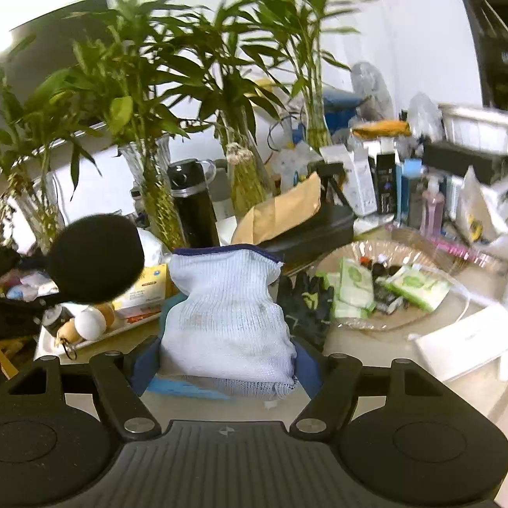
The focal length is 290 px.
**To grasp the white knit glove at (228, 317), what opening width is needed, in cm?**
Roughly 5.3 cm.

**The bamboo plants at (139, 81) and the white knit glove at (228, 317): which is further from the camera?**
The farther one is the bamboo plants.

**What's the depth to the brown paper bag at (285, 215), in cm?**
Approximately 50.8 cm.

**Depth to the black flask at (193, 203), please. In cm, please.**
47.2 cm from the camera.

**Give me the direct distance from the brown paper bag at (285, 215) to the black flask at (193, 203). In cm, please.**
My estimate is 16.3 cm.

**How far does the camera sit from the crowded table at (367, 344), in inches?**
14.2 in.

